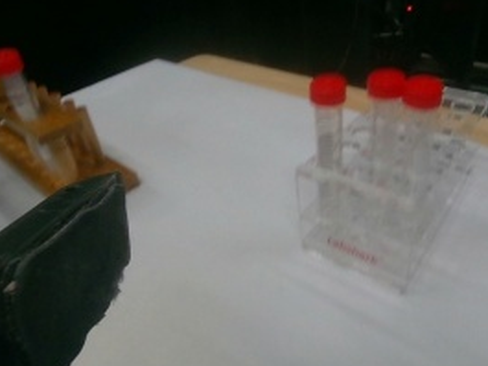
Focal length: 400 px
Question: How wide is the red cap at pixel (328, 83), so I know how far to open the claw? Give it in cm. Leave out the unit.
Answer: 1.9

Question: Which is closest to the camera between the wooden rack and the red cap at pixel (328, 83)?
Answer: red cap

